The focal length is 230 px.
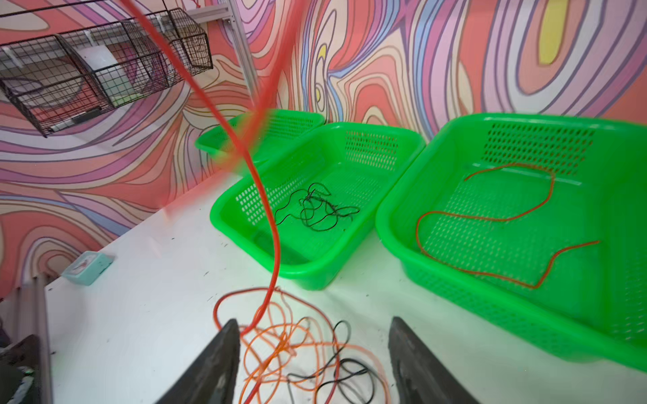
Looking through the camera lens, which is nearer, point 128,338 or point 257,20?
point 128,338

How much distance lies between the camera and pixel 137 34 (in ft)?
1.764

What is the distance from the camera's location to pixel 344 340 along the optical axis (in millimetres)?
287

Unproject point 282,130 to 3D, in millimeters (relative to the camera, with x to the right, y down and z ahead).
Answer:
(-96, -225, 769)

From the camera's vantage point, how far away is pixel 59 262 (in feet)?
1.822

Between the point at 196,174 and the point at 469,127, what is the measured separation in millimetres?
756

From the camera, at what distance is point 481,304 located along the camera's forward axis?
241 mm

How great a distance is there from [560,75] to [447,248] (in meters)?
0.314

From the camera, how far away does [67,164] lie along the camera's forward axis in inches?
20.80

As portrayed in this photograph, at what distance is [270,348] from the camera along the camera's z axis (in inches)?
11.80

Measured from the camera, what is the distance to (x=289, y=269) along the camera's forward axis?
26.5 cm

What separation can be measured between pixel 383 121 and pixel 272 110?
1.232 ft

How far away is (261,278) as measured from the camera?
0.385 metres

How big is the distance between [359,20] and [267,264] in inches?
20.78

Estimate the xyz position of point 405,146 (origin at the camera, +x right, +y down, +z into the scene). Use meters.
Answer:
(0.191, -0.102, 0.454)

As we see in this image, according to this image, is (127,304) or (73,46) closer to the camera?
(127,304)

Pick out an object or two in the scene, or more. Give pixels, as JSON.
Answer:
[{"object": "separate red cable", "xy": [489, 219]}, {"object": "black cable", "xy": [315, 209]}]

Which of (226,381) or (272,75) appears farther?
(272,75)
